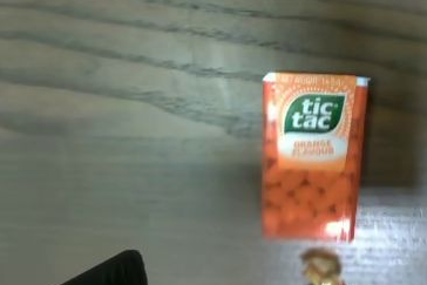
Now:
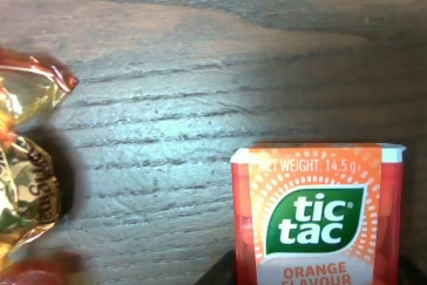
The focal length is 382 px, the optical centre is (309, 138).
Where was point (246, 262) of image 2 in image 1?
moved
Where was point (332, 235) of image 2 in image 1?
moved
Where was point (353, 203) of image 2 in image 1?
moved
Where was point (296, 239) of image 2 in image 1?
moved
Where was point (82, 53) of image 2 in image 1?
out of view
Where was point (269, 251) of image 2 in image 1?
moved
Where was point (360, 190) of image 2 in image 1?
moved
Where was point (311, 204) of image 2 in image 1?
moved
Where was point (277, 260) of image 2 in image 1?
moved
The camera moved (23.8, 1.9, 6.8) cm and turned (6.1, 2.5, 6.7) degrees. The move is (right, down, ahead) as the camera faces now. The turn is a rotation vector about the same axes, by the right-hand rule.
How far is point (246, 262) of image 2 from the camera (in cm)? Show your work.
In image 1: it moved, so can't triangulate
Depth by eye ≈ 7.9 cm
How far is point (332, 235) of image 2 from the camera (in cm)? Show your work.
In image 1: it moved, so can't triangulate
Depth by eye ≈ 7.9 cm
